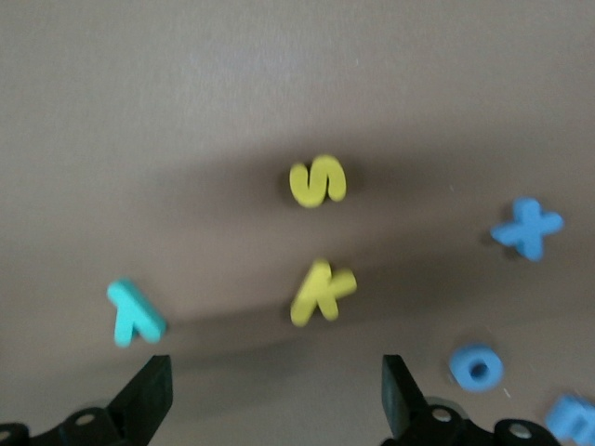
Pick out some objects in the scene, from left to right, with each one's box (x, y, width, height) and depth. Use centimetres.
1. blue plastic letter: [107, 278, 59, 70], 17.6 cm
2. yellow letter k: [291, 259, 66, 68], 17.5 cm
3. blue letter o: [450, 344, 54, 48], 19.6 cm
4. blue plus sign: [491, 197, 73, 64], 17.2 cm

